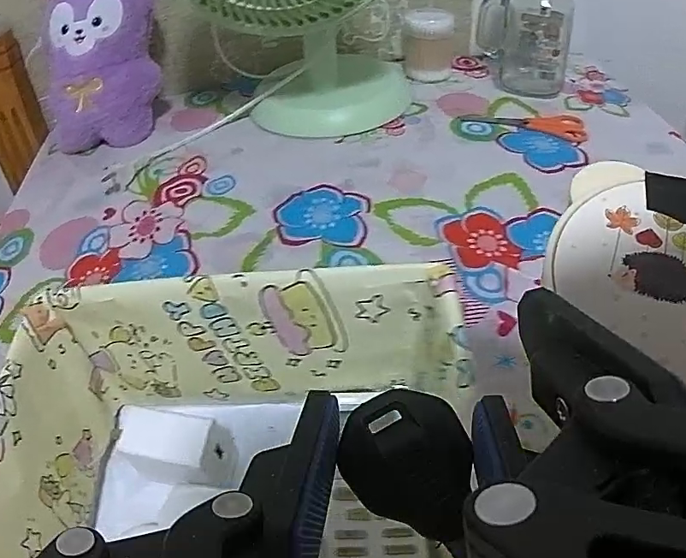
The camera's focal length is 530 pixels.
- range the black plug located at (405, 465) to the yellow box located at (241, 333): 0.138 meters
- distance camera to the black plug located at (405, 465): 0.113 meters
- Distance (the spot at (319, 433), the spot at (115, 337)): 0.171 meters
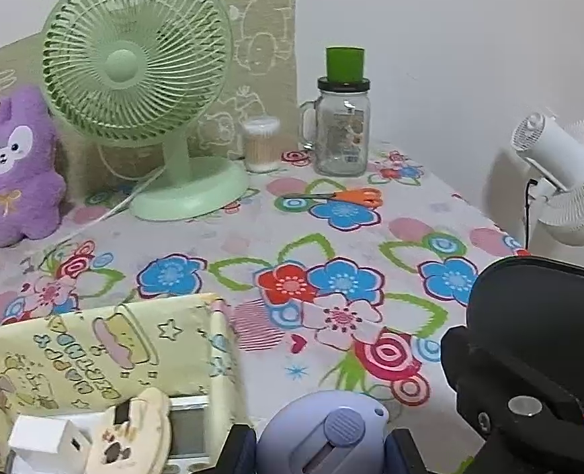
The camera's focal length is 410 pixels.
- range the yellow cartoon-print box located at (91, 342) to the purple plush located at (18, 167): 0.396 meters
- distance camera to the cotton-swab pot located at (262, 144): 0.610 meters
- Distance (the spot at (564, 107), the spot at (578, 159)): 0.256 meters
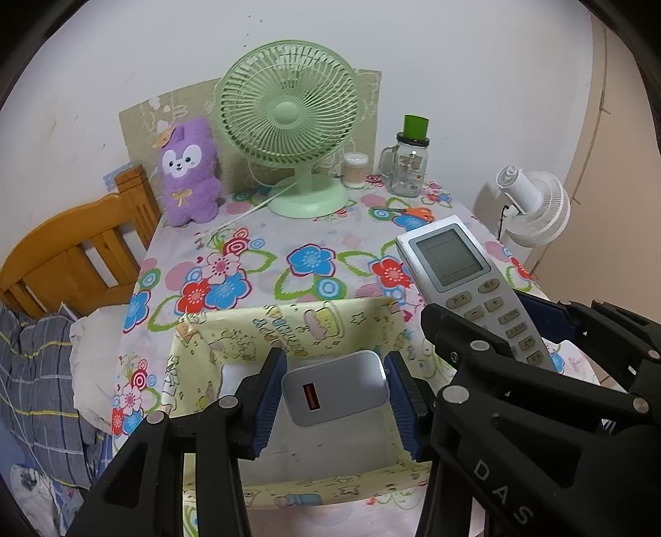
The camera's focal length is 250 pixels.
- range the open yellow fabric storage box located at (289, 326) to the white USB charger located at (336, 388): 0.122 meters
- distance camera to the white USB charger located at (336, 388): 0.106 meters
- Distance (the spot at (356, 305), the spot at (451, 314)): 0.119 meters
